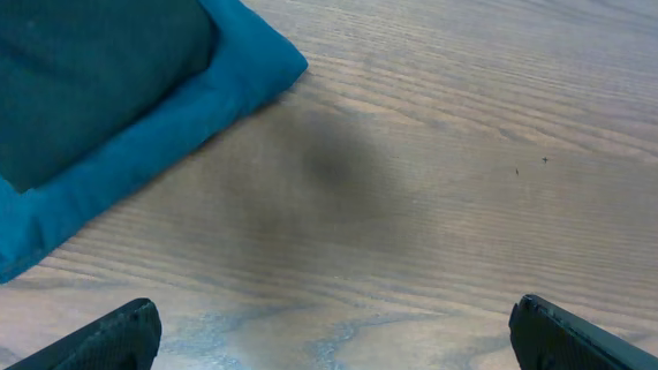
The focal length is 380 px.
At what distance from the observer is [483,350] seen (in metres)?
0.302

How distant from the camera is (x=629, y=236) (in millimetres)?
358

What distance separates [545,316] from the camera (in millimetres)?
81

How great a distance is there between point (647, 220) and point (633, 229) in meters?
0.022

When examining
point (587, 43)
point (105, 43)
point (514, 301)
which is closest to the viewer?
point (105, 43)

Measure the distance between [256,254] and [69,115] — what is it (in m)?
0.162

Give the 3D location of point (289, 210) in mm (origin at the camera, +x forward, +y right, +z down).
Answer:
(328, -34, 22)

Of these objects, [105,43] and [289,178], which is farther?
[289,178]

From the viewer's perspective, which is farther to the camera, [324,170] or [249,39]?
[324,170]

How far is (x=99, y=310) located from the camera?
281mm

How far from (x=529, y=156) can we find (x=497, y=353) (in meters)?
0.196

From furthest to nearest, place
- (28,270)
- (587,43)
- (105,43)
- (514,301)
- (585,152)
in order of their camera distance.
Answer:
(587,43) → (585,152) → (514,301) → (28,270) → (105,43)

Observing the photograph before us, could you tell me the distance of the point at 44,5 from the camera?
8.37 inches

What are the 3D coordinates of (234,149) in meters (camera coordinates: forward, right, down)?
(0.343, -0.086, -0.032)

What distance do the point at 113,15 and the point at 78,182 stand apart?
0.109 m

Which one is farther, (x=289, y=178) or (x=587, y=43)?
(x=587, y=43)

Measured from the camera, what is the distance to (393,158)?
35.9 centimetres

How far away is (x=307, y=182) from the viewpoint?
0.339 m

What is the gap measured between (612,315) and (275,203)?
316 millimetres

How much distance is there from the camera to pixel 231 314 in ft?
0.955

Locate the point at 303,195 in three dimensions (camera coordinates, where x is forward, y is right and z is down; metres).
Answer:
(0.334, -0.023, 0.009)

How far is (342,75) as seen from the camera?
1.275 ft

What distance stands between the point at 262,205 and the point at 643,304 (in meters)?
0.358
